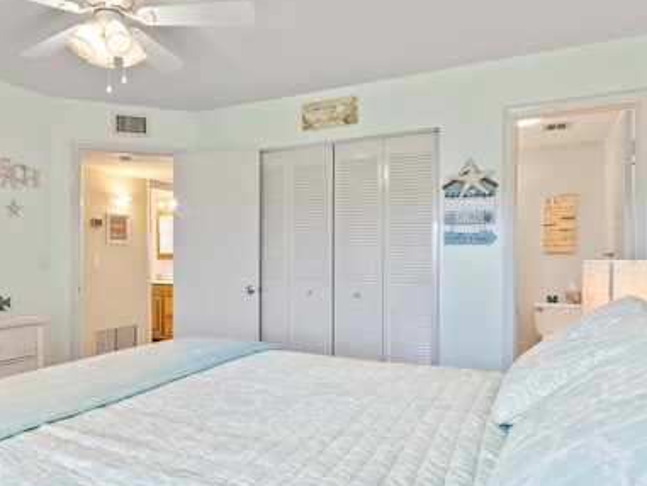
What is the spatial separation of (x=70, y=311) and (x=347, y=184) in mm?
2289

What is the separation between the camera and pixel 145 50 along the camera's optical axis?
86.9 inches

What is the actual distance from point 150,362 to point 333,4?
1.84 meters

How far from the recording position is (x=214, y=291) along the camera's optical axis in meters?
3.87

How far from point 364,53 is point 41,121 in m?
2.34

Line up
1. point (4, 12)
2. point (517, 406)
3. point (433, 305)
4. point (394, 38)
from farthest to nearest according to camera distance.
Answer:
point (433, 305) > point (394, 38) > point (4, 12) > point (517, 406)

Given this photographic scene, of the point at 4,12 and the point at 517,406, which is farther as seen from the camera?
the point at 4,12

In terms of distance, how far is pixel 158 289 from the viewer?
6.73 m

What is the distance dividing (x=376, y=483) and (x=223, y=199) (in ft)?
10.2

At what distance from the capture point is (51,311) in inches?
136

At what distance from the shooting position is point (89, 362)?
179cm

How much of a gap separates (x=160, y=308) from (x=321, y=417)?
574 centimetres

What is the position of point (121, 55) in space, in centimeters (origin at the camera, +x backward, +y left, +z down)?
(-214, 90, -83)

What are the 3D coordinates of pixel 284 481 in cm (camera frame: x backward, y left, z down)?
(-98, 8, 49)

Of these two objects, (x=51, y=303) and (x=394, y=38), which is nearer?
(x=394, y=38)

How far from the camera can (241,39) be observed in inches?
108

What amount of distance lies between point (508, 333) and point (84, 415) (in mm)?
2571

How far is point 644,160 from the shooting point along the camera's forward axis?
293 centimetres

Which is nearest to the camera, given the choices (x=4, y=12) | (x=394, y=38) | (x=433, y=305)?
(x=4, y=12)

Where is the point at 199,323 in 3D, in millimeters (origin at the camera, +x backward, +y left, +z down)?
(-3883, 1013, 657)

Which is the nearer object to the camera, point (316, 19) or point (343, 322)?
point (316, 19)

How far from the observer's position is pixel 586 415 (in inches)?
33.2

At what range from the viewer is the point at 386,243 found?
3548 mm
